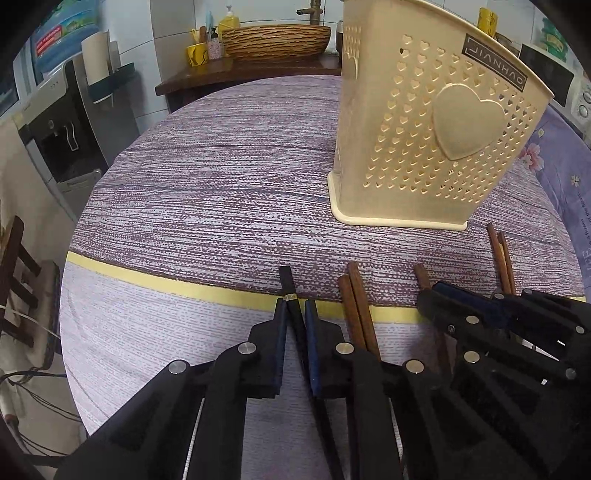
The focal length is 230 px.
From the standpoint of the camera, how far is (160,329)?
0.115 m

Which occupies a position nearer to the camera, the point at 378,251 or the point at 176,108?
the point at 378,251

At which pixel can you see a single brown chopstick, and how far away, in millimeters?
(421, 275), 138 millimeters

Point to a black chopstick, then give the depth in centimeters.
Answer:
(288, 286), 13.1 centimeters

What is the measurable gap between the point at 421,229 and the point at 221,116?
0.285 m

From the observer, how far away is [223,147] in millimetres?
218

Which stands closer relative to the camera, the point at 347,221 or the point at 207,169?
the point at 347,221

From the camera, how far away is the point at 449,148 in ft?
0.326

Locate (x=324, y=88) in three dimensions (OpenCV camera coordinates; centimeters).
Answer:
(5.4, -30.2, 34.8)

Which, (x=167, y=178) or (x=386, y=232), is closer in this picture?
(x=386, y=232)

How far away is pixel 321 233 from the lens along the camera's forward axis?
0.157 meters

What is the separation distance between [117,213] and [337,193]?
0.202 m

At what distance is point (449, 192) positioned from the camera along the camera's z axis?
131 mm

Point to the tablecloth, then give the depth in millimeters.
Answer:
(221,185), 183 millimeters

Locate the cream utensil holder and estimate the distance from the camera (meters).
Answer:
(425,140), 0.100 meters

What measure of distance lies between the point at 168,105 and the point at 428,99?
0.864 m

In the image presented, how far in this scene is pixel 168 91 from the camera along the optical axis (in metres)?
0.509

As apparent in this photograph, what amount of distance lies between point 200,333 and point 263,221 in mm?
89

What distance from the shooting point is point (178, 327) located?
11.7 centimetres

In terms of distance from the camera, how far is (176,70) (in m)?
0.569

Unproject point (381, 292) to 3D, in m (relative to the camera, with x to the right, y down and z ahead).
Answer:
(0.053, 0.028, 0.134)
